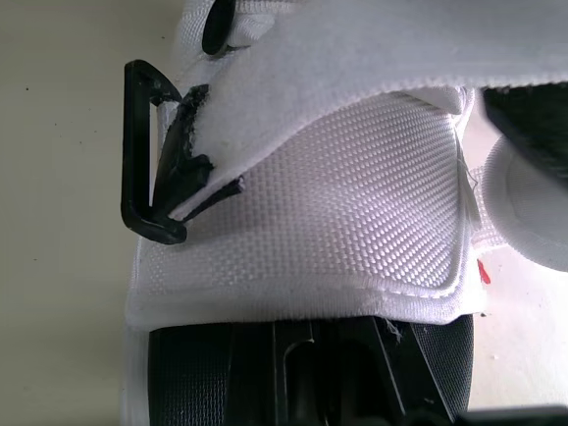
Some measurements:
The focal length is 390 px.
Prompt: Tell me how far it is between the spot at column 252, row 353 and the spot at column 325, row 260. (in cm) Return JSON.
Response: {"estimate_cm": 2.0}

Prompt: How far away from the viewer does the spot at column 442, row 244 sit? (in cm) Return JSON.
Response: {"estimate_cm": 8.1}

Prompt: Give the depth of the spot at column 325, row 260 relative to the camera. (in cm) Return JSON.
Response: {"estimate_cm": 6.6}

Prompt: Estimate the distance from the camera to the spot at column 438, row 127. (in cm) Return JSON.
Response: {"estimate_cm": 9.8}

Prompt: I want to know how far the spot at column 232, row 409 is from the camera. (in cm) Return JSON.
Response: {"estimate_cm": 6.4}

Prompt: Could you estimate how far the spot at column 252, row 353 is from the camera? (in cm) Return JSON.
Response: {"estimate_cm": 6.3}

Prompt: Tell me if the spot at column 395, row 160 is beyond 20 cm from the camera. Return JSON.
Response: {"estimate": false}

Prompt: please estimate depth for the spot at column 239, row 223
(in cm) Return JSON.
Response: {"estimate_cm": 7.1}

